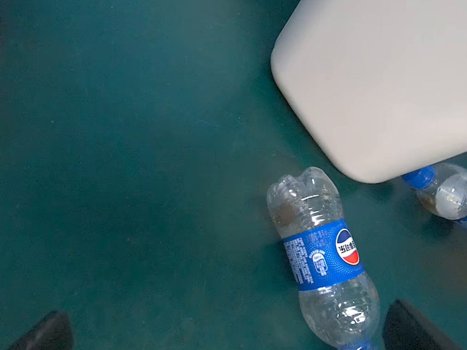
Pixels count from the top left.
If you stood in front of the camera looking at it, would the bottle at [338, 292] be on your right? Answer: no
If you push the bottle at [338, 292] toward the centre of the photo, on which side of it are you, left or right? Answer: right
